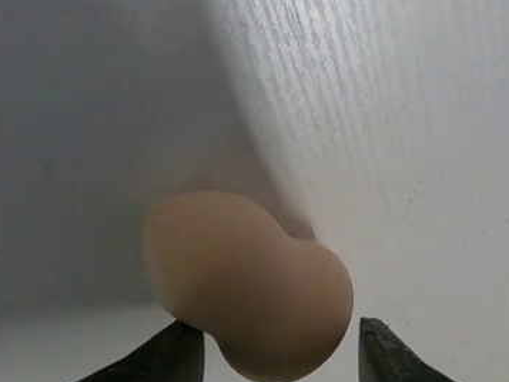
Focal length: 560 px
<question>How far does the beige sponge at (247, 287) sit to either side of the jaws, in millimeters? Use signs: + is right.</question>
<answer>-6</answer>
<question>How far away does the beige sponge at (247, 287) sit from the point where this was shot, in millimeters?</question>
<answer>123</answer>
